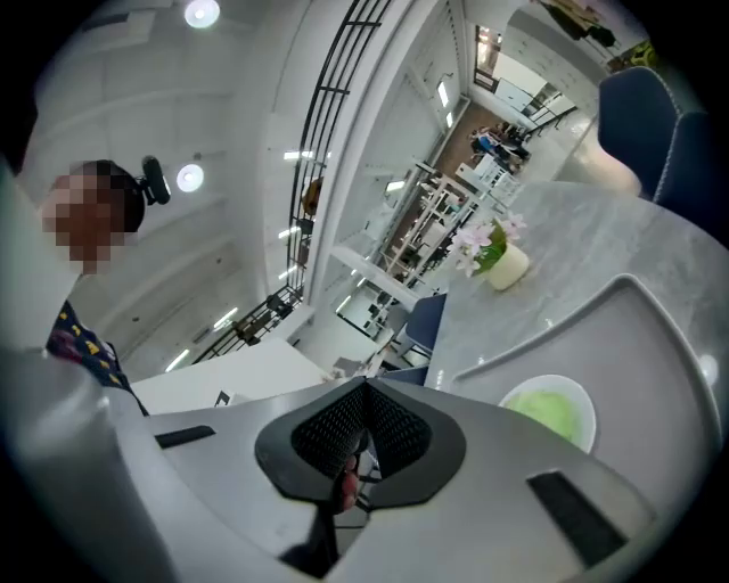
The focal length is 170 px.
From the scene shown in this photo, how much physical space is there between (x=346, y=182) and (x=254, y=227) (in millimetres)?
3460

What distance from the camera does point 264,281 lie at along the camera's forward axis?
624.9 cm

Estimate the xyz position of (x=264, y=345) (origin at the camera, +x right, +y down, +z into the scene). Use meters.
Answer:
(-1.685, 0.818, 2.561)

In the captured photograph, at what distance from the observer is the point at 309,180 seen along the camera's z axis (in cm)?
309.0

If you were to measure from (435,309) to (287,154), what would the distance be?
17.653ft

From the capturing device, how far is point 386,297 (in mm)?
6160

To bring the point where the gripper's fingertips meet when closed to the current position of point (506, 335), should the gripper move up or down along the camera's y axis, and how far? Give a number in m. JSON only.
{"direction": "down", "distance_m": 0.033}

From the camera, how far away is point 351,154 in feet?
6.935

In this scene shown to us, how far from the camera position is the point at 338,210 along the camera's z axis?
9.221 feet

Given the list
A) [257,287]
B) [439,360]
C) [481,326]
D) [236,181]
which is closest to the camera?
[481,326]

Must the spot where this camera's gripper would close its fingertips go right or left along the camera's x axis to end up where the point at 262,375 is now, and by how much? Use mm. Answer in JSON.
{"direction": "left", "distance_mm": 1488}

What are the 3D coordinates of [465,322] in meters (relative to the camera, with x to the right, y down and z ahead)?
(0.323, 0.087, 0.515)

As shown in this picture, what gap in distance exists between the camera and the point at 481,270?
405mm

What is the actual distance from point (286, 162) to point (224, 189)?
180.3 cm

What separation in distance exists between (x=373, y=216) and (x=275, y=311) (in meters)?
4.180

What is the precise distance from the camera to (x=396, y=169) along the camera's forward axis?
3804 mm

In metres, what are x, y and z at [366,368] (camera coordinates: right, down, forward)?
(-0.002, 0.595, 1.360)

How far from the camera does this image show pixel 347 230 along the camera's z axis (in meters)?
3.717

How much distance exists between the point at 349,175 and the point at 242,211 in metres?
3.564

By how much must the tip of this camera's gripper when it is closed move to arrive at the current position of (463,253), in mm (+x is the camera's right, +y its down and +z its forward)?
(258, -165, 300)

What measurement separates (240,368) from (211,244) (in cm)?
444.5

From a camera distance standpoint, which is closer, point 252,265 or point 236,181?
point 236,181

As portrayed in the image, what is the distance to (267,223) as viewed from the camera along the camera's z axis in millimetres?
4761

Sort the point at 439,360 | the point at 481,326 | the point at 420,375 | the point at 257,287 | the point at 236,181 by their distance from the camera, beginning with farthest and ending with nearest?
1. the point at 257,287
2. the point at 236,181
3. the point at 420,375
4. the point at 439,360
5. the point at 481,326

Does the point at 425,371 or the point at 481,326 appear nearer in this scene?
the point at 481,326

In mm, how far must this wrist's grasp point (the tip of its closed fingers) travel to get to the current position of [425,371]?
628

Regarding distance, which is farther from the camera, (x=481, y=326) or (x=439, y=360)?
(x=439, y=360)
